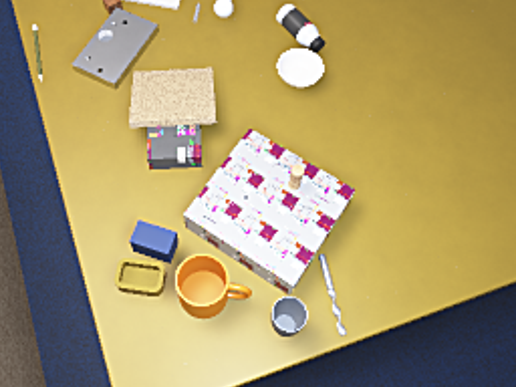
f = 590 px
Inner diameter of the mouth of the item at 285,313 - 5 cm
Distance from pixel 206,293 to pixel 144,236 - 13 cm
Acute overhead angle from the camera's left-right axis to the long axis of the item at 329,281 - 78°
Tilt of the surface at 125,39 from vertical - 90°
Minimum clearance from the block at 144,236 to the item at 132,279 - 1 cm
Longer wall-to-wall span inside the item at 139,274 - 6 cm
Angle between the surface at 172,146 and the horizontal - 0°
